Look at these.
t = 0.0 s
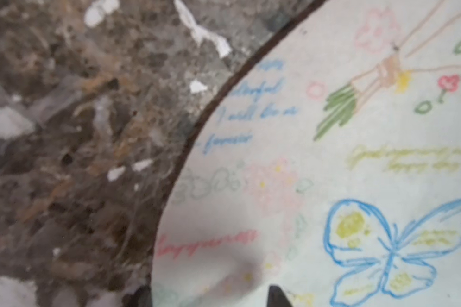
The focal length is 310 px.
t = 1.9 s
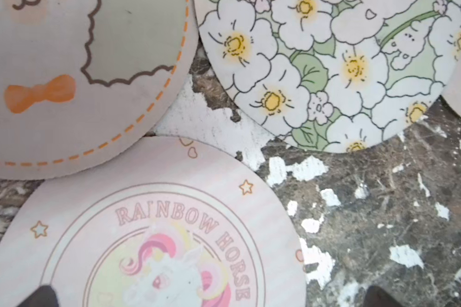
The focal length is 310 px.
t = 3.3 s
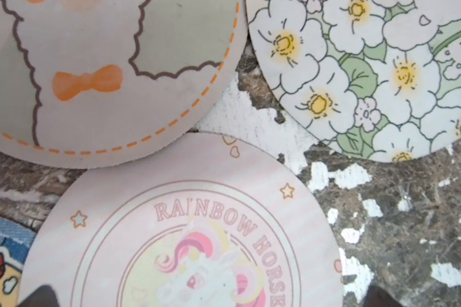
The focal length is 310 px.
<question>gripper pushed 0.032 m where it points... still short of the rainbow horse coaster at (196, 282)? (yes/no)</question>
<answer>Yes</answer>
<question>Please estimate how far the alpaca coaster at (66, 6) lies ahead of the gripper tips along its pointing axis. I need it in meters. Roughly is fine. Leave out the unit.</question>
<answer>0.11</answer>
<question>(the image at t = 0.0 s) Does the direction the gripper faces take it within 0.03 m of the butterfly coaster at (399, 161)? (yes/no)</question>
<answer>No</answer>
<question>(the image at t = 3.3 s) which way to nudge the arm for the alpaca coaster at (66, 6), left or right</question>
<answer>left</answer>
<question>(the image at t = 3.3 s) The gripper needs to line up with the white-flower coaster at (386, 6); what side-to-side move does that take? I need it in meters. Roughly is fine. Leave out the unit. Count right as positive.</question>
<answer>+0.10</answer>
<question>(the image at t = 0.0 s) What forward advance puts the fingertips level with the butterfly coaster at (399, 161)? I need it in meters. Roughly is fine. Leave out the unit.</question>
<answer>0.02</answer>
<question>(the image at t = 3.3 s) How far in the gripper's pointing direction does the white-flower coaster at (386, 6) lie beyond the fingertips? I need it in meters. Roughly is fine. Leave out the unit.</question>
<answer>0.13</answer>
